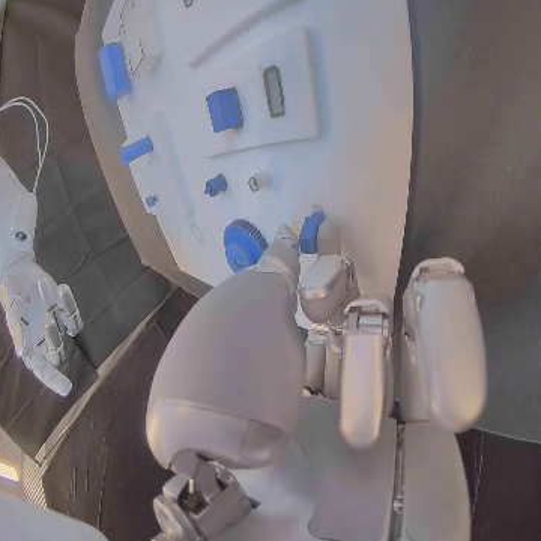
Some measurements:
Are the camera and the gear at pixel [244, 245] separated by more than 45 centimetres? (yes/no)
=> no
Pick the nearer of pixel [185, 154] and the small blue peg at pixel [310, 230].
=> small blue peg at pixel [310, 230]
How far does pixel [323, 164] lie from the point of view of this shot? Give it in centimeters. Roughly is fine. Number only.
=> 12
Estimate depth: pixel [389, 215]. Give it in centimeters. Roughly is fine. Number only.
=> 11
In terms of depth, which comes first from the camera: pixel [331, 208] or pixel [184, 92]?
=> pixel [331, 208]
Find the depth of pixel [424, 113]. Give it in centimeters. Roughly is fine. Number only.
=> 7
